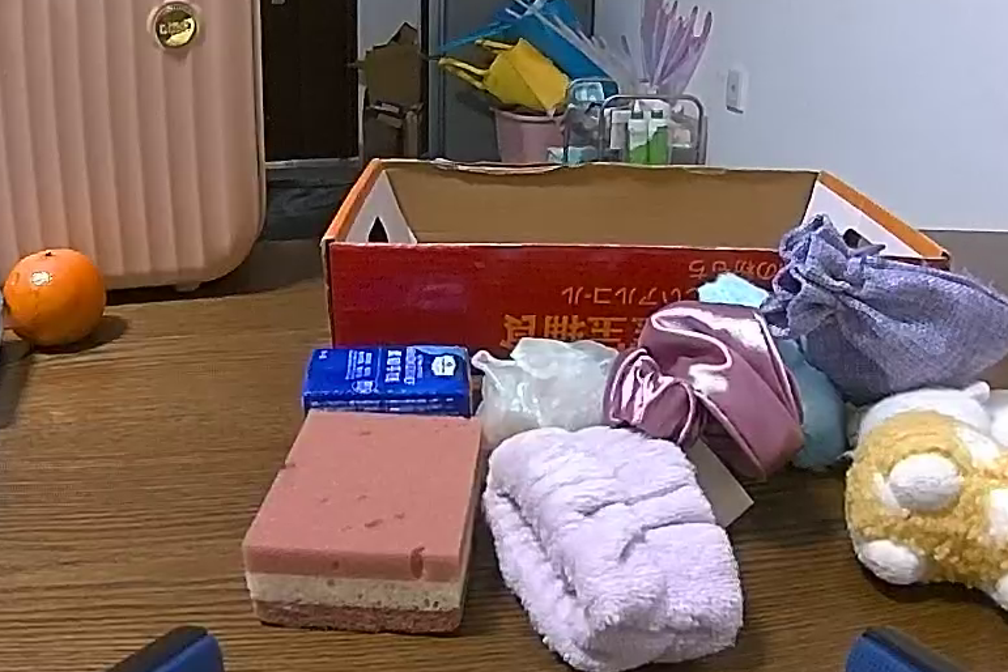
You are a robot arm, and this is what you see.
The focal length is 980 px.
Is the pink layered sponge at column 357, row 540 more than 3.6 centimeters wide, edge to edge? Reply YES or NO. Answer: YES
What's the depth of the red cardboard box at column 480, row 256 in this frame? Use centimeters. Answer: about 46.5 centimeters
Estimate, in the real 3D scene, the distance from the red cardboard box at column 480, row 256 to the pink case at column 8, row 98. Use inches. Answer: about 12.5 inches
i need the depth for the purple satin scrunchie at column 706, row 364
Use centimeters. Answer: about 33.5 centimeters
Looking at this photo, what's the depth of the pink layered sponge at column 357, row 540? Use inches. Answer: about 11.7 inches
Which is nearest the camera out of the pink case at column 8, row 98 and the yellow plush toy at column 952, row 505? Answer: the yellow plush toy
